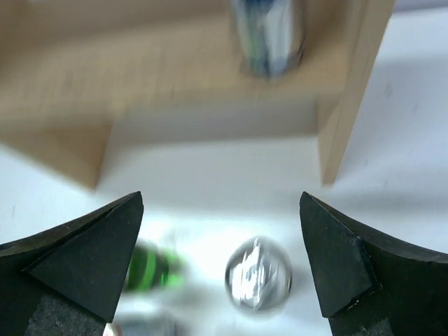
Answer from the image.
Along the approach axis, how far is the blue-and-silver can seen at (269,26) ahead of the jaws? No need to be exact. Answer in a sentence.

That'd be 100 millimeters.

How far to the side of the end effector does the blue-and-silver can seen at (269,26) lie? No need to be exact. Tell me briefly.

Best guess: 30 millimeters right.

